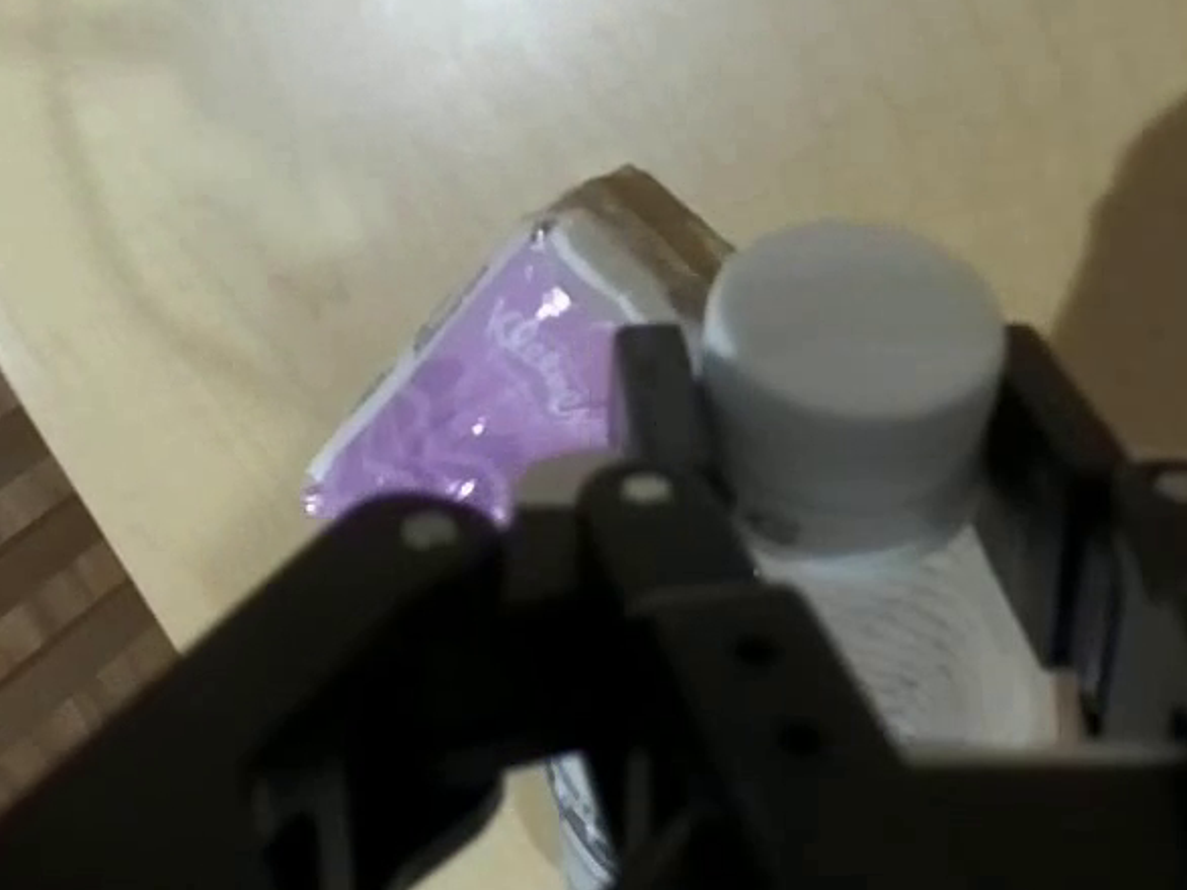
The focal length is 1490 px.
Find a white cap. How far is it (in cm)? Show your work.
Position in the image: (851, 319)
Opposite edges: (852, 224), (852, 552)
Apparent size = 552 - 224 = 328 px
Physical size ≈ 3.7 cm
Distance = focal length * physical size / apparent size = 1490 * 3.7 / 328 = 16.8 cm
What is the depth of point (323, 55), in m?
0.321
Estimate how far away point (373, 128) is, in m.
0.324
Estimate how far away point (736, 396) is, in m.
0.155
